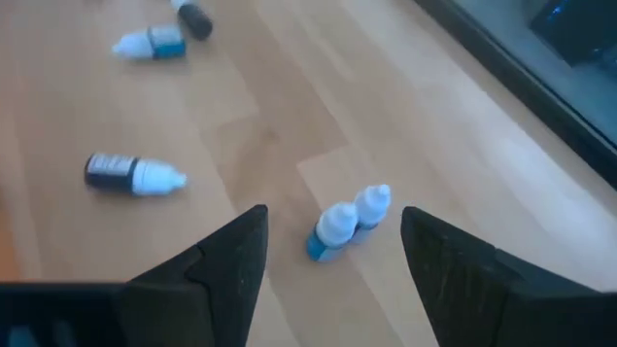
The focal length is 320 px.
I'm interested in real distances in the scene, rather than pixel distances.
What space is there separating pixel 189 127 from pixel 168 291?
7.10 inches

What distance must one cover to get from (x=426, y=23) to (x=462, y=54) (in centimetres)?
5.4

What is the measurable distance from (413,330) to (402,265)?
1.38 inches

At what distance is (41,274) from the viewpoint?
0.477 ft

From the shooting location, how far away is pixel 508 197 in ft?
0.772

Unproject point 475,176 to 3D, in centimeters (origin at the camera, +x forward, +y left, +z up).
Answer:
(24.0, -12.7, -0.2)

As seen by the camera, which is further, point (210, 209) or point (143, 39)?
point (143, 39)

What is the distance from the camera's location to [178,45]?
0.750 ft

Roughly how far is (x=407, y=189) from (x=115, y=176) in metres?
0.178

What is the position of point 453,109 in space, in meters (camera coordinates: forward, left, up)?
(0.277, -0.128, 0.057)

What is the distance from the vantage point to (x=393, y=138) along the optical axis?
0.795 ft

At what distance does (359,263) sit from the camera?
182 millimetres

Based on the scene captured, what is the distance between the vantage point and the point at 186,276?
2.38 inches

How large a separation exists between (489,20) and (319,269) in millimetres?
362

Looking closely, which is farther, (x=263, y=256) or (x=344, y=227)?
(x=344, y=227)

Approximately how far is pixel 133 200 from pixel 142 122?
5.6 centimetres

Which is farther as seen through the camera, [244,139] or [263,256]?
[244,139]

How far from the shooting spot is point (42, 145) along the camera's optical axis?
0.587 ft

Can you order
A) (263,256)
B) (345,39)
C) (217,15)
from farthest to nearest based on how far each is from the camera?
(345,39), (217,15), (263,256)

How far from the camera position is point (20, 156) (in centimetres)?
17.3

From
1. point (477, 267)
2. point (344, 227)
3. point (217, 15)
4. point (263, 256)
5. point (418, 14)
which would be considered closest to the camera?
point (477, 267)

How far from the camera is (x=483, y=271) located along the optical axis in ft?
0.218

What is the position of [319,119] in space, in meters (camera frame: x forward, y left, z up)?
(0.236, -0.008, 0.041)
